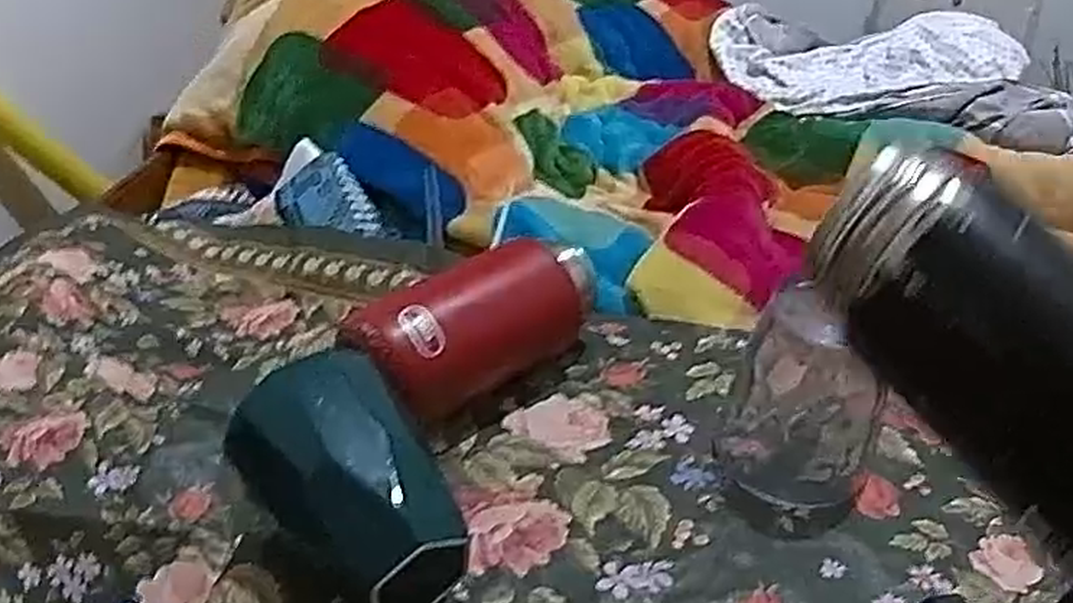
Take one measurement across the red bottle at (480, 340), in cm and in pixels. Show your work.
True size ≈ 5.8 cm
Endpoints: (447, 267), (502, 387)
Size in the image = √((502 − 447)² + (387 − 267)²) = 132 px
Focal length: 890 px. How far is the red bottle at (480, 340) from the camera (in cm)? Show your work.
Distance from the camera = focal length × true size ÷ size in the image = 890 × 5.8 ÷ 132 = 39.1 cm
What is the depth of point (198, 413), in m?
0.44
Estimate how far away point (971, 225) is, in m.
0.17
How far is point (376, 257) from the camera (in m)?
0.64
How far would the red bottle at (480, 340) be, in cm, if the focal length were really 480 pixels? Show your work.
Distance from the camera = focal length × true size ÷ size in the image = 480 × 5.8 ÷ 132 = 21.1 cm
